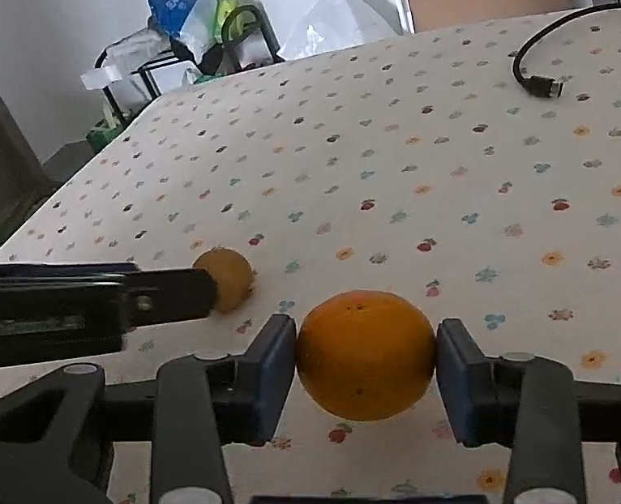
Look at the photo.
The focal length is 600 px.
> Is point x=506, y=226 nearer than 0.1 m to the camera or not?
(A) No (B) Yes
A
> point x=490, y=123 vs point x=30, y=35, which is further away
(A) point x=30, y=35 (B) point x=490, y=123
A
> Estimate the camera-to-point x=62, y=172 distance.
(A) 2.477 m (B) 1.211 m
A
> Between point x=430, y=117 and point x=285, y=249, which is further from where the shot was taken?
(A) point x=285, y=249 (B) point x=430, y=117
B
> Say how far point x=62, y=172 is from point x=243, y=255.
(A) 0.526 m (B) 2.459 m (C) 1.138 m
B
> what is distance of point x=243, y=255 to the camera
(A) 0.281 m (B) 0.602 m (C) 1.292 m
A
